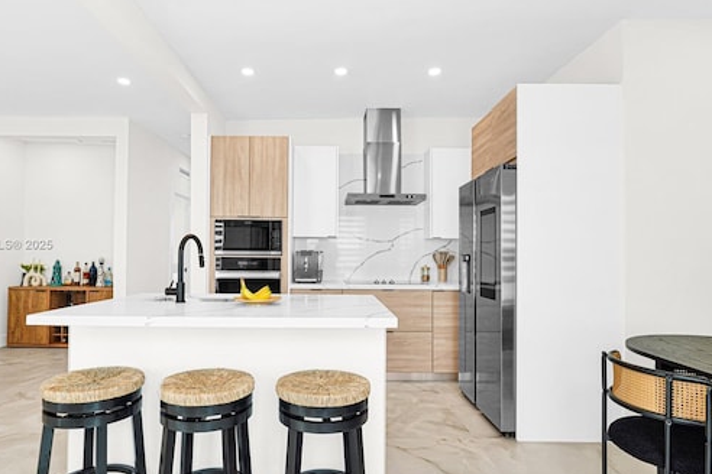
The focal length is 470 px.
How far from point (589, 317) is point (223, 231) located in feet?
10.2

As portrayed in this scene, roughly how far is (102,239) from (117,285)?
1.36 meters

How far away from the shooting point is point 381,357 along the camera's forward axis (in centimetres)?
216

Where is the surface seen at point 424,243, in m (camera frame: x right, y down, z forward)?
(0.74, 0.07, 5.13)

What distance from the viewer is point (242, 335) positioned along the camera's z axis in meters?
2.15

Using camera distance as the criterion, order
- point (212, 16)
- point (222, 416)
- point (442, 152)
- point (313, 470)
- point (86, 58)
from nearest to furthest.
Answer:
point (222, 416), point (313, 470), point (212, 16), point (86, 58), point (442, 152)

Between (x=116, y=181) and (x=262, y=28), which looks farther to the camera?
(x=116, y=181)

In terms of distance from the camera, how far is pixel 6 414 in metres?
3.24

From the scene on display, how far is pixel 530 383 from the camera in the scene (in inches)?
120

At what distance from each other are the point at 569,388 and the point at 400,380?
1724mm

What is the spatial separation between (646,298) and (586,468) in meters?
1.13

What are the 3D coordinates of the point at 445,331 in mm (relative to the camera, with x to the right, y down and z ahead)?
(834, 897, 4441)

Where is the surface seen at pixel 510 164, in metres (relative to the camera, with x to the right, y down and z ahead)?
(1.01, -0.48, 3.16)

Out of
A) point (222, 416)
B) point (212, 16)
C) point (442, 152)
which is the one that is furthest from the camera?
point (442, 152)

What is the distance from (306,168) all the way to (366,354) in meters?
2.87

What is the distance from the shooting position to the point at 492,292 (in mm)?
3325

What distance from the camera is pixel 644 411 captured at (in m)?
1.83

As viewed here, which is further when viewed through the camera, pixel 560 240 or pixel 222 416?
pixel 560 240

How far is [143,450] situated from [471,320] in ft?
8.49

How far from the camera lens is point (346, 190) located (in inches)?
202

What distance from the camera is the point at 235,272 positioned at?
4369 mm

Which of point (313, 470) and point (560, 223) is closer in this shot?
point (313, 470)

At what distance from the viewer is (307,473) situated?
190 cm
